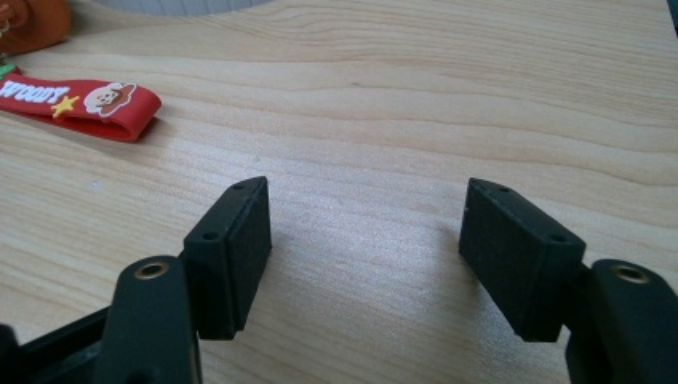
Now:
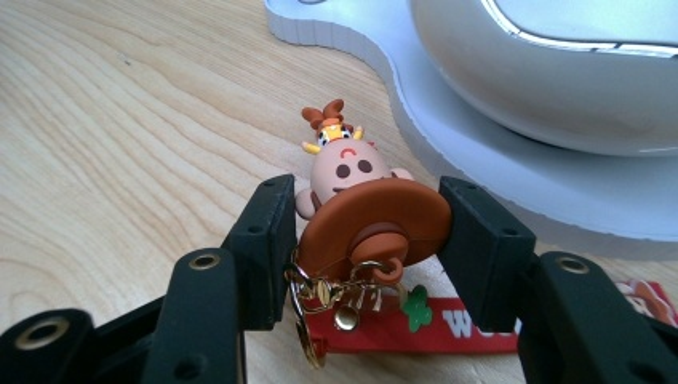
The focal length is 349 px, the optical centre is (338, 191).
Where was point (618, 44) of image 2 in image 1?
out of view
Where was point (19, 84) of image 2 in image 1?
out of view
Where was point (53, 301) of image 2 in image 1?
out of view
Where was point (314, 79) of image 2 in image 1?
out of view
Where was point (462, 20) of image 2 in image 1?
out of view
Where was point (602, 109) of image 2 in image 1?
out of view
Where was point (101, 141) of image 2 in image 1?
out of view
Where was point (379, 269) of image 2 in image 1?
out of view
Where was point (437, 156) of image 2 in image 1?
out of view
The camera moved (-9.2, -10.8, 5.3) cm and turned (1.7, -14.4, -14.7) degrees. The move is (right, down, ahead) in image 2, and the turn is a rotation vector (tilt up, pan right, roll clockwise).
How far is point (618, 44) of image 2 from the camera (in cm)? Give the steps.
In image 1: out of view, so can't triangulate
Estimated depth ≈ 7.1 cm
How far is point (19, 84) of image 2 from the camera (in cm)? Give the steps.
In image 1: out of view, so can't triangulate
Estimated depth ≈ 20.1 cm
